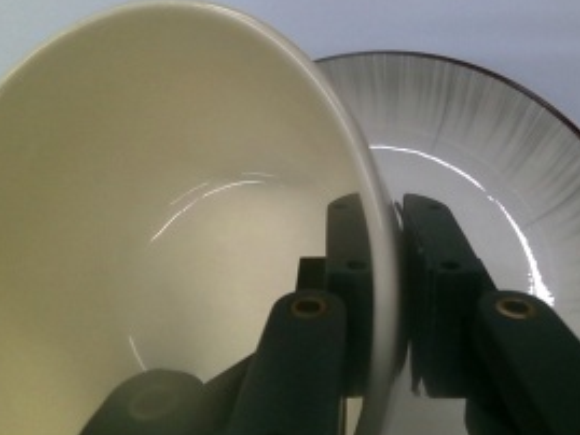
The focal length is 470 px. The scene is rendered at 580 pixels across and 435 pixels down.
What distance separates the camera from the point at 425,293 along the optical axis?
72mm

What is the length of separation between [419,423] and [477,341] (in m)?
0.095

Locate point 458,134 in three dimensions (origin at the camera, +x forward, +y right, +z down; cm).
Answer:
(17.1, 6.4, -3.2)

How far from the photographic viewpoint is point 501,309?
65 millimetres

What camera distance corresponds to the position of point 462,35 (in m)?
0.203

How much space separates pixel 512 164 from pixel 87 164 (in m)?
0.143

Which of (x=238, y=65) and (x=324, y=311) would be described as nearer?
(x=324, y=311)

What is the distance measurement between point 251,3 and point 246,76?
0.175m

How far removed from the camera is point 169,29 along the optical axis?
105 millimetres

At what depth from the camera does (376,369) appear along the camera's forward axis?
0.233 feet

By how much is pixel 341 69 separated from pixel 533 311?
141 millimetres

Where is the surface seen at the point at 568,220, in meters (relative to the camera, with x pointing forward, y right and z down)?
(0.145, 0.091, 0.001)

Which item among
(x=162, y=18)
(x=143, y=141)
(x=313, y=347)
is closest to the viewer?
(x=313, y=347)

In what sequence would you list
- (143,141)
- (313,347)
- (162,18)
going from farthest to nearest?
(143,141) > (162,18) > (313,347)

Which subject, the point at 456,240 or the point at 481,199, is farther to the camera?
the point at 481,199

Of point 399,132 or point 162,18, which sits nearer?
point 162,18

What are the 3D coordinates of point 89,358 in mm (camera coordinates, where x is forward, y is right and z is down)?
(165, -66, 47)

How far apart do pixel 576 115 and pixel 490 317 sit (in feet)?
0.490

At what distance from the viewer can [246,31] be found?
0.316 ft

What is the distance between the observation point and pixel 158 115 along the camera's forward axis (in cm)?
13.6

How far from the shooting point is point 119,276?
0.172 metres

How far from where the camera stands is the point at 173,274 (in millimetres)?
165

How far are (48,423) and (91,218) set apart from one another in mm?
63
